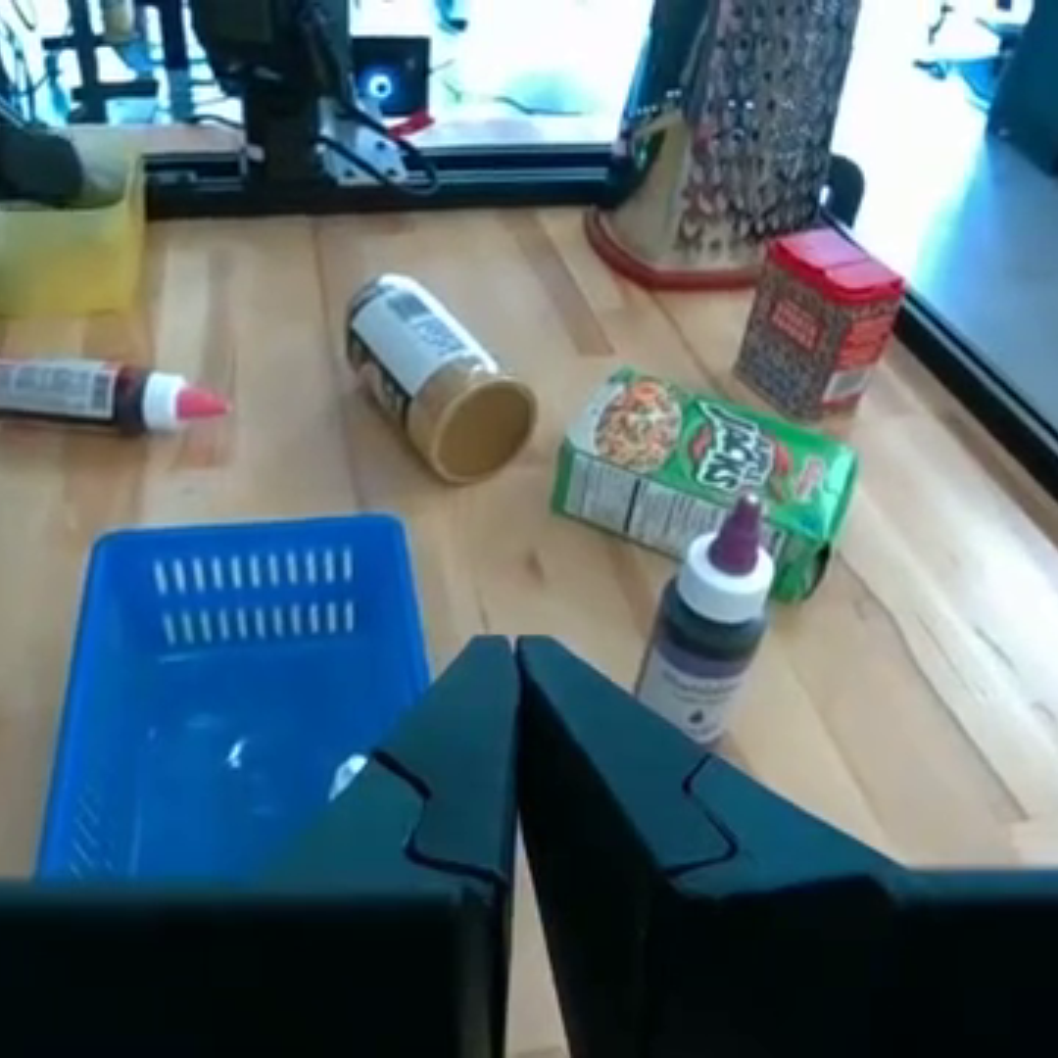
width of the tin in scene (centimetres)	5.4
est. distance the tin at (424, 371) to the dark dropper bottle at (709, 636) (centimetres)	20.1
the blue basket vs the small red carton farther	small red carton
camera-to-green packet distance (centimetres)	42.1
physical length of the tin (centimetres)	11.9
the tin camera range (centimetres)	44.6
